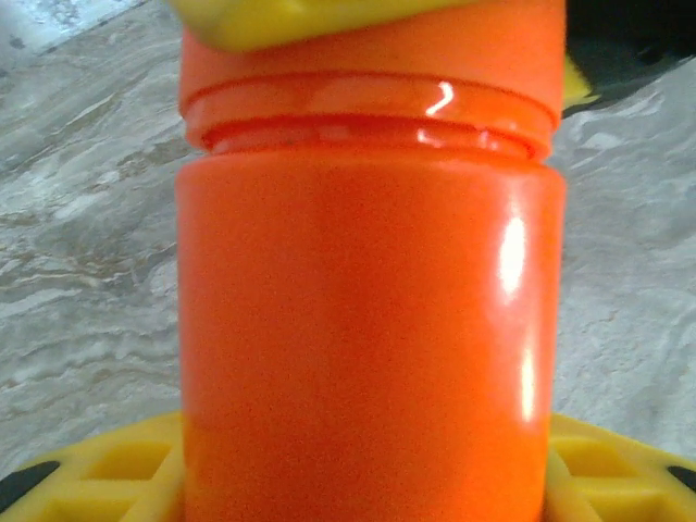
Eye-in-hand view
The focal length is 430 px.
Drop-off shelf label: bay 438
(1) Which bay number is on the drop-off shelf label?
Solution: Bay 438
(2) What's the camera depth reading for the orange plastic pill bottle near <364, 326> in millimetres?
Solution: 46
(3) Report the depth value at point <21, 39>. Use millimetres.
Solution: 413
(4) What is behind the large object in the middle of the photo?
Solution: A grey, marble-patterned surface
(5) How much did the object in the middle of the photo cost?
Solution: The photo can't show what it cost, so I can't tell.
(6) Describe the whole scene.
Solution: A glossy orange bottle-like container fills the middle of the view, seen very close up. Yellow parts with black patches show at the bottom corners, and more yellow and black appears at the top. Behind it all is a grey surface with streaks like marble.
